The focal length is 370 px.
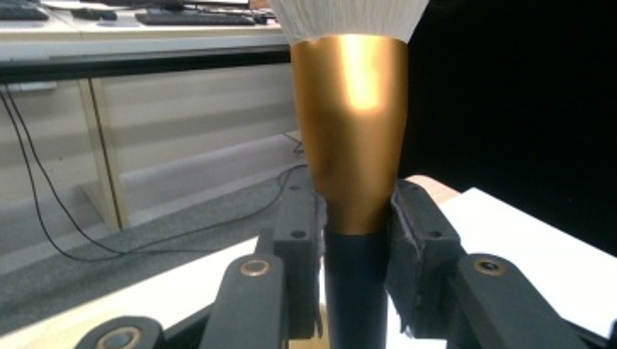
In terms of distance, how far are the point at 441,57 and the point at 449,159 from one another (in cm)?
32.4

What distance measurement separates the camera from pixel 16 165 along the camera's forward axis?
3.572ft

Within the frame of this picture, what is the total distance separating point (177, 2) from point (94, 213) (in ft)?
3.072

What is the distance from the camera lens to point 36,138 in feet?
3.612

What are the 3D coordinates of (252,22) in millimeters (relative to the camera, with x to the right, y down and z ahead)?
(-221, -596, 1475)

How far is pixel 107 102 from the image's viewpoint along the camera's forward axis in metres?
1.212

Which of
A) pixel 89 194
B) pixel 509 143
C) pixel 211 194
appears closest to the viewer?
pixel 509 143

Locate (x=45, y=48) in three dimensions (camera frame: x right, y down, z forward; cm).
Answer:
(-56.6, -27.0, 80.8)

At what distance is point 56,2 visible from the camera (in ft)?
4.698

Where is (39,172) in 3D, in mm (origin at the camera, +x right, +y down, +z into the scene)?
(-820, -5, 1138)

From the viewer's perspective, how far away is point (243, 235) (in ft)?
4.915

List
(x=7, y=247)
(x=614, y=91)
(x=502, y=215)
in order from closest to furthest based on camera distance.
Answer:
(x=502, y=215) < (x=614, y=91) < (x=7, y=247)

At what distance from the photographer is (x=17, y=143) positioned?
107.0cm

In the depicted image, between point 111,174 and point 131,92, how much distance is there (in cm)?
30.0

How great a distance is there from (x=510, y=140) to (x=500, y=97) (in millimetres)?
120

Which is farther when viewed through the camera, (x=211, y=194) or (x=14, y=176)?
(x=211, y=194)

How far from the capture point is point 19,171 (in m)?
1.098

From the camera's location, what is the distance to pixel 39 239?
133.6 cm

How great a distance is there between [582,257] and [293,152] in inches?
68.18

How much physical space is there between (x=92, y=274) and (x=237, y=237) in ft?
1.666

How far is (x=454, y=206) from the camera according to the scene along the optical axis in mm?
540

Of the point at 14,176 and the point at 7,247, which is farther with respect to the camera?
the point at 7,247

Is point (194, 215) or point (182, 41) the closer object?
point (182, 41)
